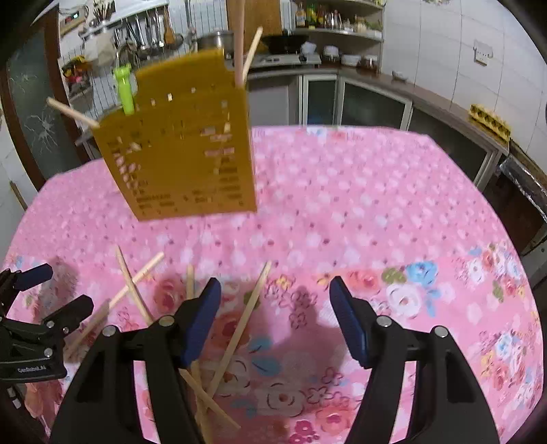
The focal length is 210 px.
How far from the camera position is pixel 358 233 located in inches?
7.80

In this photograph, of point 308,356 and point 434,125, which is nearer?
point 308,356

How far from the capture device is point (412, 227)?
201 mm

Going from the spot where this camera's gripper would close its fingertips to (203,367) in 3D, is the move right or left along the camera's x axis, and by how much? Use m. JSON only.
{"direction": "left", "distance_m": 0.053}

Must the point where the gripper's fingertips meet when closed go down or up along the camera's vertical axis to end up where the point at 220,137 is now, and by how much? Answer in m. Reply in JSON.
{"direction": "up", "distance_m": 0.108}

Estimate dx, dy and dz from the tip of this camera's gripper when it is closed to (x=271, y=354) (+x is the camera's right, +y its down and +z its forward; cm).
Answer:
(-0.3, 5.7, 0.2)

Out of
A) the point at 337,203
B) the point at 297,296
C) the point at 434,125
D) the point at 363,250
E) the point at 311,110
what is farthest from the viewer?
the point at 311,110

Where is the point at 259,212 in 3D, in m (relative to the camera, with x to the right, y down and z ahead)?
(-0.015, -0.012, 0.220)

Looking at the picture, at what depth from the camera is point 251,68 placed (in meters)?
0.89

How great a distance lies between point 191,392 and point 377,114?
1.35 metres

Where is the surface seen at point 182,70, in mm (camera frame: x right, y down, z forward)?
(-97, -163, 162)

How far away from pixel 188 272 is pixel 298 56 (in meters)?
1.30

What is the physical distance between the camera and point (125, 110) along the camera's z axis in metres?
0.17

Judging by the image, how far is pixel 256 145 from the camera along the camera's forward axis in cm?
31.1

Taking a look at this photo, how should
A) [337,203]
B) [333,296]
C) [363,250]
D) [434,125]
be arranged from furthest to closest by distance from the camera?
[434,125] → [337,203] → [363,250] → [333,296]

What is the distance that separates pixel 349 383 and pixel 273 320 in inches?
3.04

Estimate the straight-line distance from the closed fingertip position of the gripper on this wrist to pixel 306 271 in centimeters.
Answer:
5.3

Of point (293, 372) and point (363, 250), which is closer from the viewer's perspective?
point (293, 372)

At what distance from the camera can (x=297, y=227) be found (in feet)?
0.68

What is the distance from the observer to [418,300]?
14.8 centimetres

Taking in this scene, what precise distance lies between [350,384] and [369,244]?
0.13 m

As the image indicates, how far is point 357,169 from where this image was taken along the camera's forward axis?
26.9 cm

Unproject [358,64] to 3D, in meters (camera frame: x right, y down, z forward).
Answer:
(0.691, -1.317, 1.257)

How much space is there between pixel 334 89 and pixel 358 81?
8.04 inches

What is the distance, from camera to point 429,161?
0.30 metres

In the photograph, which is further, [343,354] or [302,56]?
[302,56]

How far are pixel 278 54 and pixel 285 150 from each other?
3.649ft
